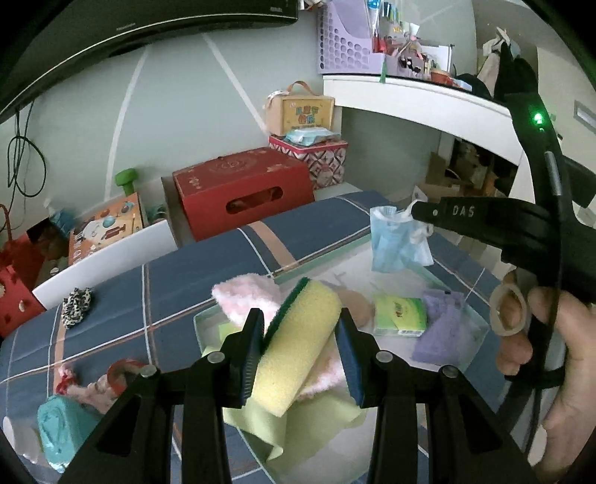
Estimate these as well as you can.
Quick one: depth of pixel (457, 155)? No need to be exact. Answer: 1.38 m.
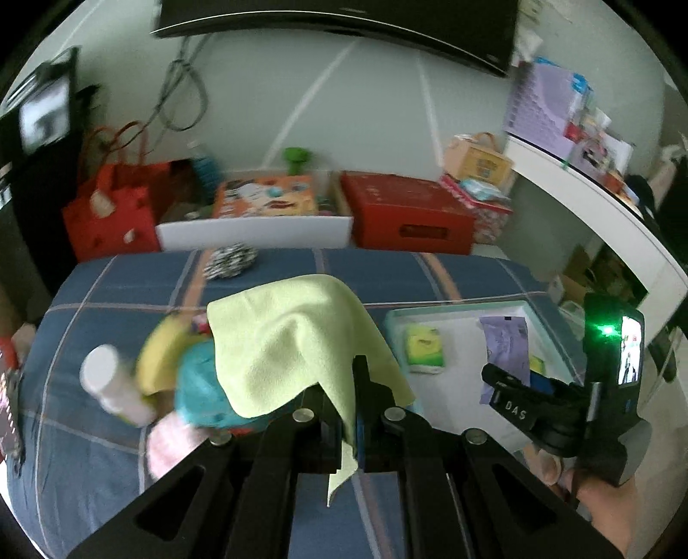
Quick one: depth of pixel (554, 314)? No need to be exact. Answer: 0.45 m.
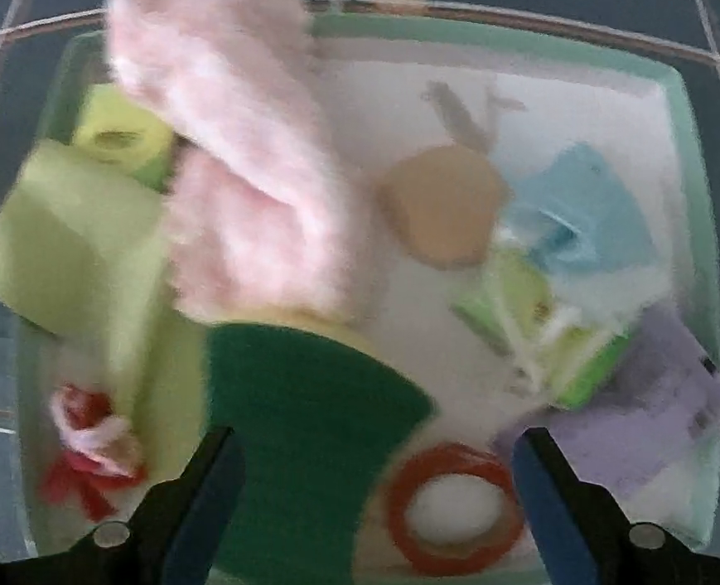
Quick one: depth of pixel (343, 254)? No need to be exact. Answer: 0.17 m.
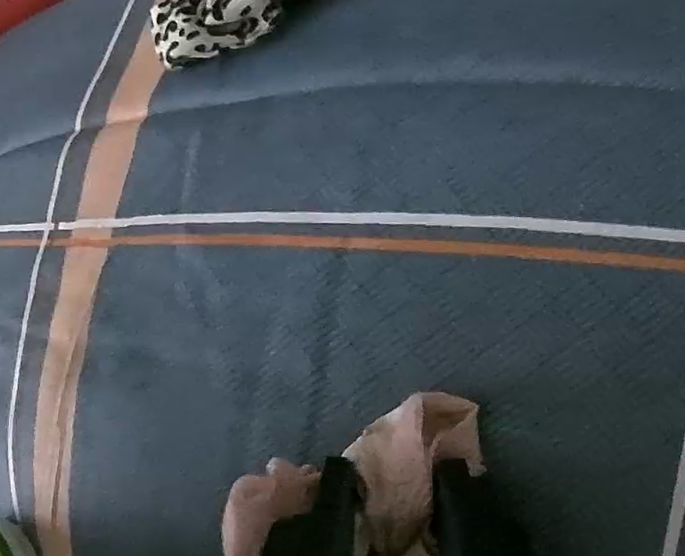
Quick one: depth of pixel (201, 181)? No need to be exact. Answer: 0.18 m.
